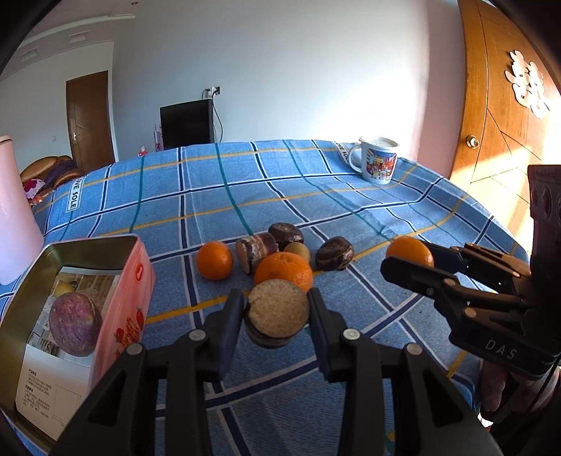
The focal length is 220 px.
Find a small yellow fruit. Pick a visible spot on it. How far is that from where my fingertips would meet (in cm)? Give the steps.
Where the fingertips would meet: at (274, 296), depth ~ 13.1 cm
Small yellow fruit: at (301, 246), depth ~ 20.1 cm
Ahead = object depth - fingertip depth = 20.1 - 13.1 = 7.0 cm
Right of the fingertips ~ 2.5 cm
Down from the fingertips ~ -2.9 cm
Distance = sqrt(ahead**2 + right**2 + down**2) = sqrt(7.0**2 + 2.5**2 + (-2.9)**2) = 8.0 cm
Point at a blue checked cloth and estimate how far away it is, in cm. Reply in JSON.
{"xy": [184, 198], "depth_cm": 32.1}
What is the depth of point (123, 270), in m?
0.13
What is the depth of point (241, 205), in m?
0.31
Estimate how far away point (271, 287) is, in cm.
11.3
